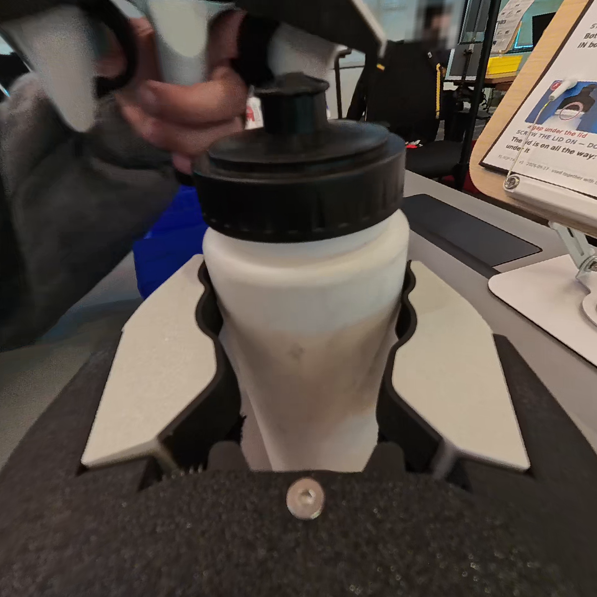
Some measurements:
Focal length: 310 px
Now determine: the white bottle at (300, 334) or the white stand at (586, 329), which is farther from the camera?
The white stand.

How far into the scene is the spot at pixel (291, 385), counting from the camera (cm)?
11.3 centimetres.

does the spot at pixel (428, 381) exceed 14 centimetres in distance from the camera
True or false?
False.

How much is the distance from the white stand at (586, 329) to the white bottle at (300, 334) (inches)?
13.2 inches.

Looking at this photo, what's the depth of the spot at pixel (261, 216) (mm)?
77 millimetres.

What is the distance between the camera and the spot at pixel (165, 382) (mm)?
74 millimetres.

